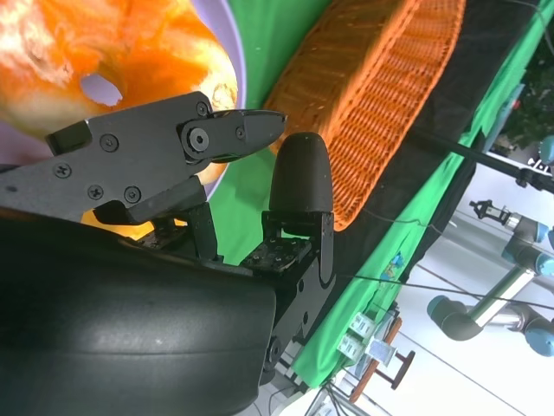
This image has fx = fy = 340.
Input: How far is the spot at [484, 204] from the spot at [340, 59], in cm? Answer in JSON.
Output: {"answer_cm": 131}
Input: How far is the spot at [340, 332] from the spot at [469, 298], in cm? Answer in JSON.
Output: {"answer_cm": 120}
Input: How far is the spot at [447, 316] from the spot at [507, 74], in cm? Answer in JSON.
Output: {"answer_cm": 88}
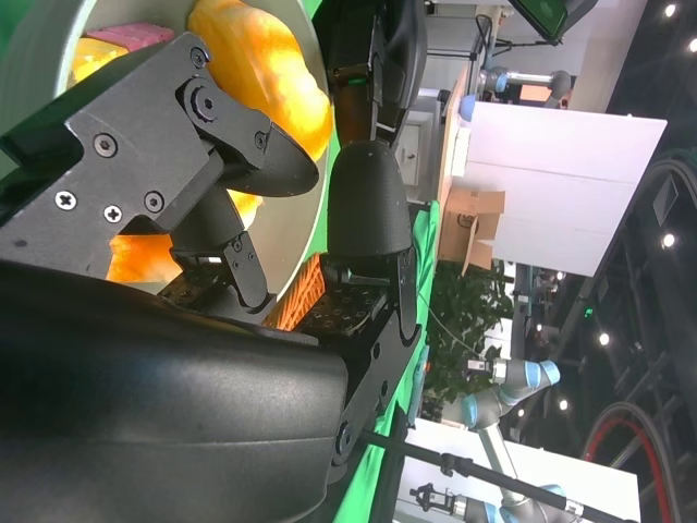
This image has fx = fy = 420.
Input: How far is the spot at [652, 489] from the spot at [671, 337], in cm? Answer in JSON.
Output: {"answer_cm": 130}
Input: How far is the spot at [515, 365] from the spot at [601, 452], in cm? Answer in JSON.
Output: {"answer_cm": 403}
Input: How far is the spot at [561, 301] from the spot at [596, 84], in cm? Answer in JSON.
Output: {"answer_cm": 242}
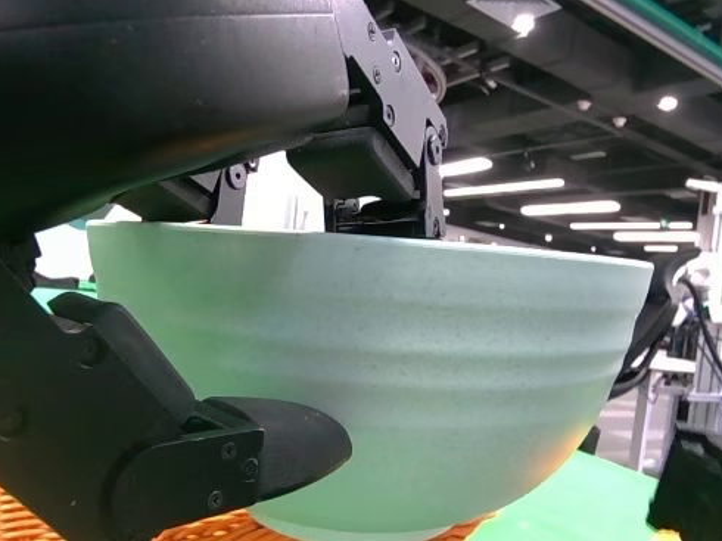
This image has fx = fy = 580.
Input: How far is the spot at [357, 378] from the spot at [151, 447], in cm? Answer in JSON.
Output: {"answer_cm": 5}
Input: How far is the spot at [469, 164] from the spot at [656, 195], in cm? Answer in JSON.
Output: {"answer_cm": 211}
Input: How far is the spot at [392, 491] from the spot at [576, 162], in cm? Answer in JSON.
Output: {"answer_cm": 681}
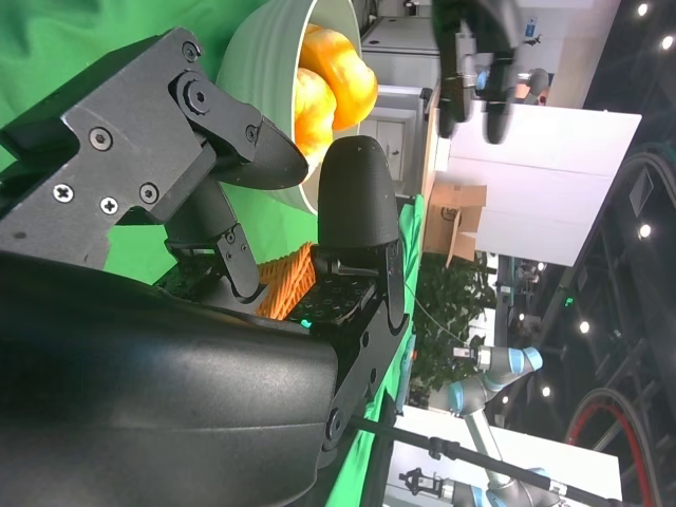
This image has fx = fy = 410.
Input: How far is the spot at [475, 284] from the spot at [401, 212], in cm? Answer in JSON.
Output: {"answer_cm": 342}
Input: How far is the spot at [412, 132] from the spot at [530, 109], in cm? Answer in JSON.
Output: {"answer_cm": 67}
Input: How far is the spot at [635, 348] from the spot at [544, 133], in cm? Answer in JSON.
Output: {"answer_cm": 272}
